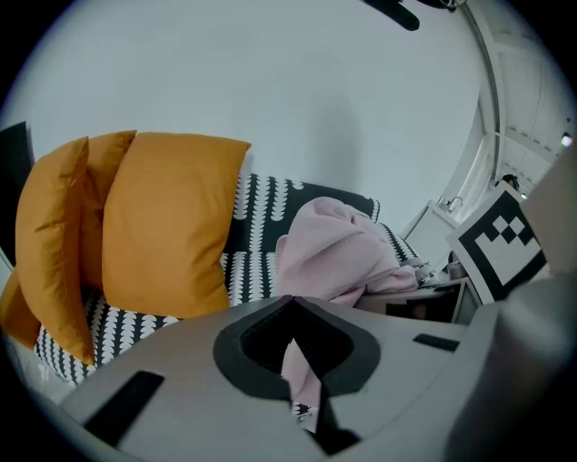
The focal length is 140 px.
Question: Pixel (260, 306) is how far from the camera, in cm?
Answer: 8.3 cm

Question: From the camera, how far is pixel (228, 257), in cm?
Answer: 51.9 cm

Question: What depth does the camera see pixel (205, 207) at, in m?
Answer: 0.294 m

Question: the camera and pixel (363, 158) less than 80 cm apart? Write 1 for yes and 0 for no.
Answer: 1

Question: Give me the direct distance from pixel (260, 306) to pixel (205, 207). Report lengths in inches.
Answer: 11.6 in

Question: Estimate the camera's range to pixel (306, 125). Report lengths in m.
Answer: 0.416 m

